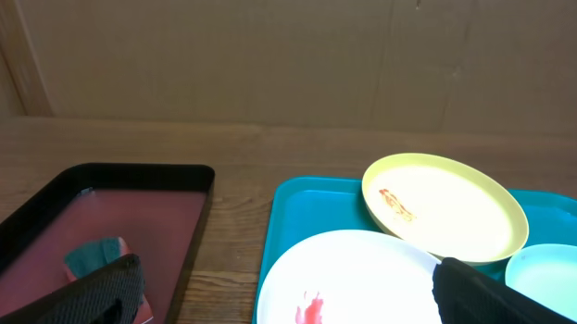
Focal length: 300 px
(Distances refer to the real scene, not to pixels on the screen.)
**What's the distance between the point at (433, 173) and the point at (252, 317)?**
The direct distance between the point at (433, 173) and the point at (252, 317) works out to 12.3 in.

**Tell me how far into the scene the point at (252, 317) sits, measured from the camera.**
The camera is separated from the point at (252, 317) by 10.1 in.

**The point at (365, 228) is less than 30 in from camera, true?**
Yes.

